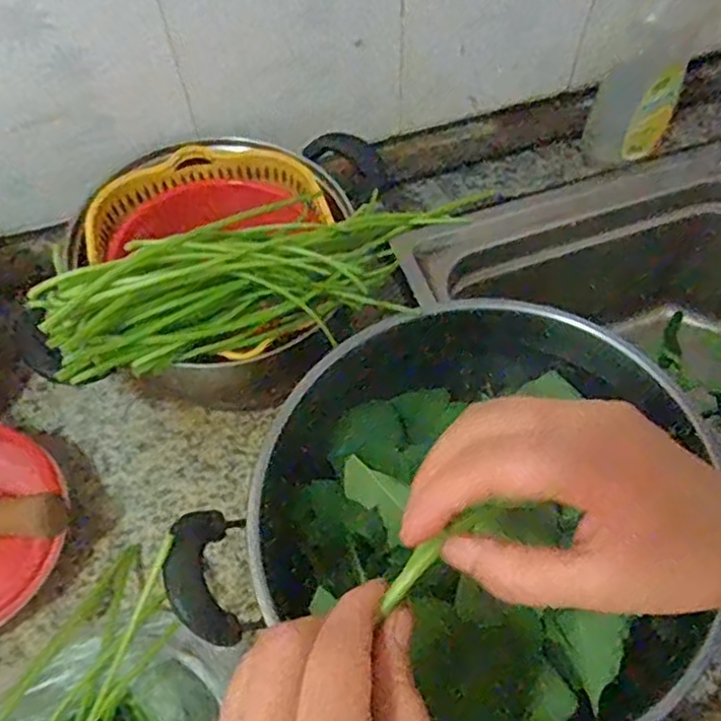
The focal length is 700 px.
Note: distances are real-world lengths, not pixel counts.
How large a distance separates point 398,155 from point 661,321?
0.49 metres

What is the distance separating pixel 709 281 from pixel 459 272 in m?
0.41

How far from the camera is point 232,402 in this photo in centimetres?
65.2

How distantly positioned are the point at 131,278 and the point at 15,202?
24.3 centimetres

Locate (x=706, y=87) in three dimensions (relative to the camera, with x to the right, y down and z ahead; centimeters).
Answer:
(42.1, -33.0, 84.6)

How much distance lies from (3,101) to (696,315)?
33.86 inches

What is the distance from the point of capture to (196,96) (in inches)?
25.25

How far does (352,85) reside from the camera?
693 millimetres

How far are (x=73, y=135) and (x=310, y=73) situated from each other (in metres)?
0.21

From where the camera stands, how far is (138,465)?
24.55 inches

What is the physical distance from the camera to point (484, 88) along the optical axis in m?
0.76

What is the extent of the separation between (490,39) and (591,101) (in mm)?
152

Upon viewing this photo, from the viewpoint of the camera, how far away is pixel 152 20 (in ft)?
1.91

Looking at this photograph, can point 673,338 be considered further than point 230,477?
Yes

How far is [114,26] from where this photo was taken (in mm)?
577

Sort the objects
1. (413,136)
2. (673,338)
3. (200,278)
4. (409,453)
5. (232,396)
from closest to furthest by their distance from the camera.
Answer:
(200,278) < (409,453) < (232,396) < (413,136) < (673,338)

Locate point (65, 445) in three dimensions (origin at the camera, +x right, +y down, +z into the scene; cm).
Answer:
(-26.0, 7.7, 63.3)

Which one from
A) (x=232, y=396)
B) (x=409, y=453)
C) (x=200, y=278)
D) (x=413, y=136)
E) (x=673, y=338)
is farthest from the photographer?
(x=673, y=338)

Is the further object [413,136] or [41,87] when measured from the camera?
[413,136]

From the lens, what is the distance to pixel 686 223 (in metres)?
0.90

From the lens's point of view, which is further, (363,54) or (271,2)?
(363,54)

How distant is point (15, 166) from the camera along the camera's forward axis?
0.65 meters

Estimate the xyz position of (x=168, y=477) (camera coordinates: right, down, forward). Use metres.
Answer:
(-0.167, 0.104, 0.617)
